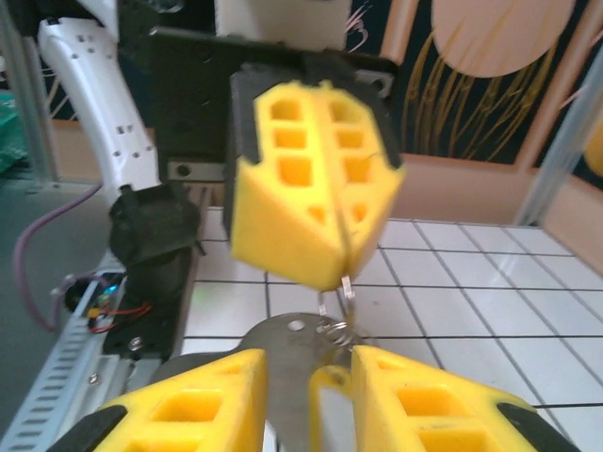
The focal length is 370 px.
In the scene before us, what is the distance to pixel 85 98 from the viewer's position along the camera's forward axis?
37.1 centimetres

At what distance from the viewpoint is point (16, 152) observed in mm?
694

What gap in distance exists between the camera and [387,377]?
0.239 feet

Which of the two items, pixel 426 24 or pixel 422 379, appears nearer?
pixel 422 379

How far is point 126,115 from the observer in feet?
1.272

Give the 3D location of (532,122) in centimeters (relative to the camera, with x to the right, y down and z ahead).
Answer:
(47.2, -21.8, 75.2)

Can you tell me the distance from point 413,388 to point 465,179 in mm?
813

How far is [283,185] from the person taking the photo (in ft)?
0.320

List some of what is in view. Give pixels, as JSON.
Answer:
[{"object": "keyring", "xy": [338, 325]}, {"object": "key", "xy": [332, 407]}]

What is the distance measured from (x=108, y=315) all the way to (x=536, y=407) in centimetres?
48.8

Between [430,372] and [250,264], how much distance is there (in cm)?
5.9

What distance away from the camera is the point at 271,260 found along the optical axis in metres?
0.106

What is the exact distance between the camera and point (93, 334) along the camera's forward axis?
0.405 m

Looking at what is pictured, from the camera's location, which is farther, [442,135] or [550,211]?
[550,211]

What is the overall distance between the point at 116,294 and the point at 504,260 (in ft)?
2.061

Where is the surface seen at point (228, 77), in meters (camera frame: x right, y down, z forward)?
(-0.026, -0.055, 0.134)

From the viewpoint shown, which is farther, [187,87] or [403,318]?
[403,318]

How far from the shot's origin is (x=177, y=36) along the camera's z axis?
0.399ft
